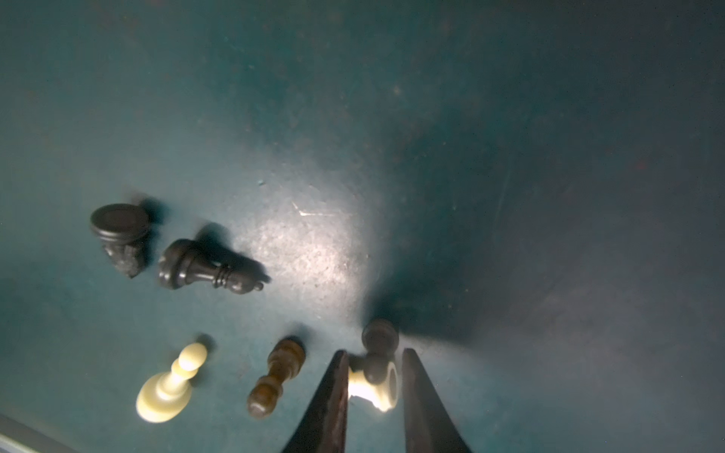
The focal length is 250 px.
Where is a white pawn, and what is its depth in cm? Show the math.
Position in the image: (164, 393)
Edges: (164, 372), (188, 400)
Span in the image = √((188 - 164)² + (400 - 372)²) = 37 px
Actual span ≈ 1.8 cm
Distance = focal length × actual span / span in the image = 250 × 1.8 / 37 = 12.2 cm
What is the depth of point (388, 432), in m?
0.127
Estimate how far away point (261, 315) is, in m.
0.123
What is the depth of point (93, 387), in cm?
15.4
